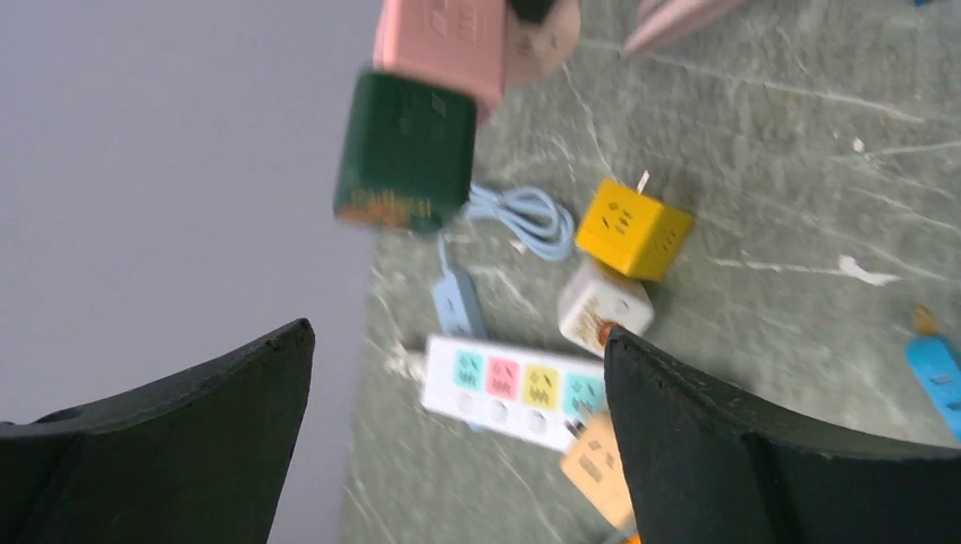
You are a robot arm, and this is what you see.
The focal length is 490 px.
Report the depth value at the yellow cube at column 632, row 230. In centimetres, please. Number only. 36.6
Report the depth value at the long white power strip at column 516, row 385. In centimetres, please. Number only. 44.7
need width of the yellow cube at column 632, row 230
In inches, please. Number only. 3.2
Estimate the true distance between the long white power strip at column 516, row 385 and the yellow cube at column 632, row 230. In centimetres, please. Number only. 17.6
